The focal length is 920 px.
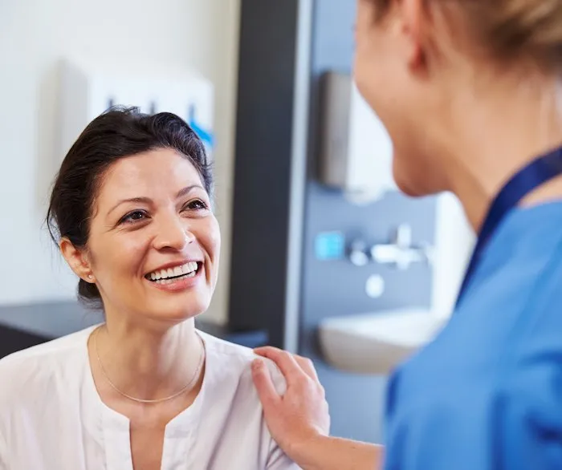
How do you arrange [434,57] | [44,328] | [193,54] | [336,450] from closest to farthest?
[434,57], [336,450], [44,328], [193,54]

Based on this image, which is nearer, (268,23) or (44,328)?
(44,328)

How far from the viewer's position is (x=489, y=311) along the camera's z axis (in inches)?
25.0

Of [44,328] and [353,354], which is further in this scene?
[353,354]

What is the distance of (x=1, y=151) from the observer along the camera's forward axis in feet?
8.71

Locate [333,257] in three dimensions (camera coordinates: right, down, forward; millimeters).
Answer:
(192, 84, 3359)

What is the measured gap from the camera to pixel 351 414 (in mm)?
3479

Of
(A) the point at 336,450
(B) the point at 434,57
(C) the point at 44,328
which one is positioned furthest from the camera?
(C) the point at 44,328

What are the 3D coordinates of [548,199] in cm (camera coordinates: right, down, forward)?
(20, -3, 67)

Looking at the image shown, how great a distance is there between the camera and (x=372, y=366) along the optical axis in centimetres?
323

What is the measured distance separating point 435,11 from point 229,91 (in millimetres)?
2629

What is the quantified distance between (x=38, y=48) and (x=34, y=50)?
16 mm

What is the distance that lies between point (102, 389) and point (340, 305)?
1.85m

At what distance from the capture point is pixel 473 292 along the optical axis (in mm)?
686

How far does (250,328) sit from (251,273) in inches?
18.2

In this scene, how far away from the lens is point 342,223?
3.40 meters

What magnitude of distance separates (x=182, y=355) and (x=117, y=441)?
0.19m

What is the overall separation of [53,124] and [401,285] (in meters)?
1.58

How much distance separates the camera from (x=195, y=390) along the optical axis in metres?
1.66

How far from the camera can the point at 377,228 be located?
3549 mm

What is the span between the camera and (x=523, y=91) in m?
0.71

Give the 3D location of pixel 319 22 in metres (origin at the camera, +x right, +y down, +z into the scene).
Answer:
(0.13, -0.75, 3.23)

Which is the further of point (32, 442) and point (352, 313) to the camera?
point (352, 313)
